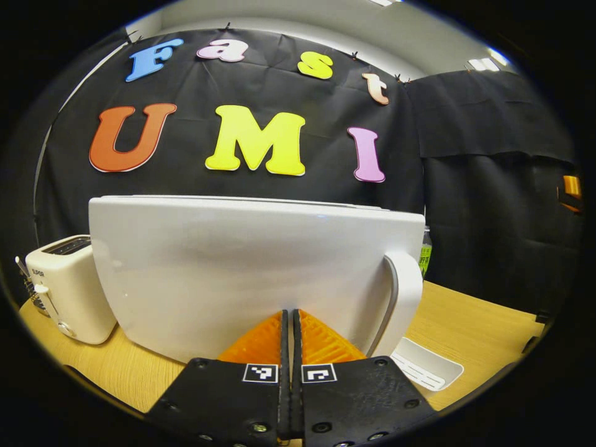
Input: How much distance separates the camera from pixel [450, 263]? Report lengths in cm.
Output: about 75.3 centimeters
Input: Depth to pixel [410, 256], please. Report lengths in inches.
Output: about 5.7 inches
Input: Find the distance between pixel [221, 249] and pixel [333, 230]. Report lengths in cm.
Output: about 7.6 centimeters
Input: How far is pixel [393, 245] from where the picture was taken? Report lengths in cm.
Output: about 14.3 centimeters
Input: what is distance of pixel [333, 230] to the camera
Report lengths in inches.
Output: about 5.3 inches
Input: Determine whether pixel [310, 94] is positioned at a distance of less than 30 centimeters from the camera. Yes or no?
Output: no
